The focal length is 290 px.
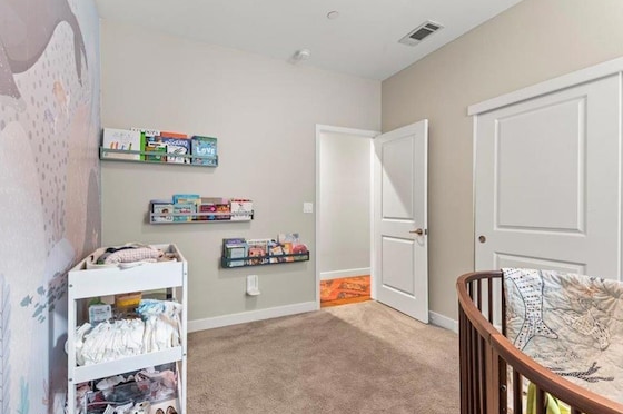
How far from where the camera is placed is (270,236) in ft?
9.69

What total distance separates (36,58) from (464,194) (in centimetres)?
289

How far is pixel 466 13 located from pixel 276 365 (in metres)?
3.01

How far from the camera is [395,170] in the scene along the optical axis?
3.22 m

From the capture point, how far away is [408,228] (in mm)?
3035

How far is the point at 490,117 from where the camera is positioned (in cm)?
241

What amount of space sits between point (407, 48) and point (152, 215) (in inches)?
109

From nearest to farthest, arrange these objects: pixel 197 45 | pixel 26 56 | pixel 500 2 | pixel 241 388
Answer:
pixel 26 56, pixel 241 388, pixel 500 2, pixel 197 45

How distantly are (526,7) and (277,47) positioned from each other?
1.97 metres

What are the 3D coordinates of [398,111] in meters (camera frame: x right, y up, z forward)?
(0.97, 1.06, 3.30)

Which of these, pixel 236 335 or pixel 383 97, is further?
pixel 383 97

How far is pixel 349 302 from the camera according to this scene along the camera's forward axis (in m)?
3.52

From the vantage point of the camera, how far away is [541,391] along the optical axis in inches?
23.7

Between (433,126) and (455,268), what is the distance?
4.49ft

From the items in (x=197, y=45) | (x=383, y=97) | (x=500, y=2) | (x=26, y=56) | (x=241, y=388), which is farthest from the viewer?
(x=383, y=97)

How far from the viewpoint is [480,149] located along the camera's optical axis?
2477 mm

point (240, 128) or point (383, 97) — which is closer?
point (240, 128)

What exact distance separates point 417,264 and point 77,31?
10.3 feet

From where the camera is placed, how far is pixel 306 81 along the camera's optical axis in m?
3.14

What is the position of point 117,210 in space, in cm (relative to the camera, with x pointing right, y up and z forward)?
(-159, -3, 233)

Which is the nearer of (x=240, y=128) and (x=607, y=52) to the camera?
(x=607, y=52)

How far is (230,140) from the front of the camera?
2.77 m

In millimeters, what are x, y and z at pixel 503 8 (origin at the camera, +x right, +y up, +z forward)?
(1446, 1502, 2266)
